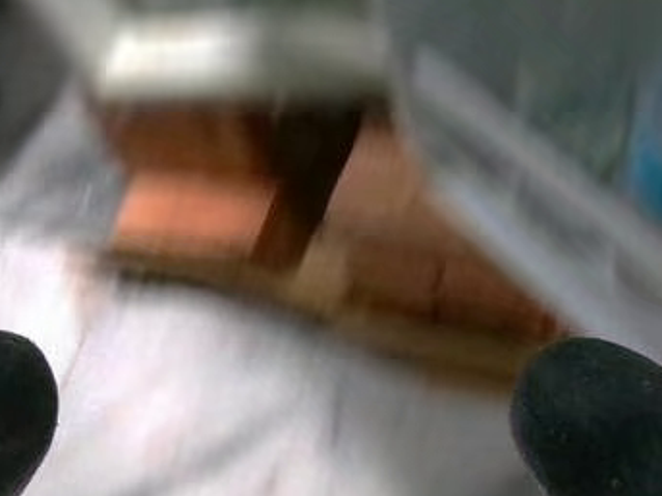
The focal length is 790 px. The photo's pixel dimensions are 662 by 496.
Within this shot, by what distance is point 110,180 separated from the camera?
1125 mm

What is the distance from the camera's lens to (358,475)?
0.804 metres

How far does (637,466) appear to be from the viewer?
0.257 feet

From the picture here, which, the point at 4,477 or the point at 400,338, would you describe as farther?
the point at 400,338

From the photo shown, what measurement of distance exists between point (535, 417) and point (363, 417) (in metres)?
0.757

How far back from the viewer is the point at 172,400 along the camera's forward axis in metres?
0.894

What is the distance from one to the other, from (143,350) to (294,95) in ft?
1.196

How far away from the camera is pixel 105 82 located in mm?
852

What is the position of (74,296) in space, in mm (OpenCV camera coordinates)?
(-345, 65, 1020)

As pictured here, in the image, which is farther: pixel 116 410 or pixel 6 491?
pixel 116 410

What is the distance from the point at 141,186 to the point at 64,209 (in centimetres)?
18.9

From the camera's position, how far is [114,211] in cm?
108.8

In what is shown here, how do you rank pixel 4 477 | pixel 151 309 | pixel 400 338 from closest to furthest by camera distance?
1. pixel 4 477
2. pixel 400 338
3. pixel 151 309

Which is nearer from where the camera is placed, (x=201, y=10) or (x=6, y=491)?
(x=6, y=491)

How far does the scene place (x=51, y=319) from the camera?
3.304 ft

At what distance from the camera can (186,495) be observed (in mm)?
827

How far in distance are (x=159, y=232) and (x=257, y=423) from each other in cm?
26.7

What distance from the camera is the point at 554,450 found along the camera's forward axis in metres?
0.093

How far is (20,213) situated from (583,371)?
1.160 m

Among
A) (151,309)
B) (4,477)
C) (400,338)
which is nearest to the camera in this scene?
(4,477)

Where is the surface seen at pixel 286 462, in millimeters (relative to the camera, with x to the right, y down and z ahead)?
(-48, 231, 825)

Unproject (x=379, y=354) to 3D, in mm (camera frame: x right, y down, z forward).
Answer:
(51, 118, 862)

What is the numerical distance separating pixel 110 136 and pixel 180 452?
0.391 meters
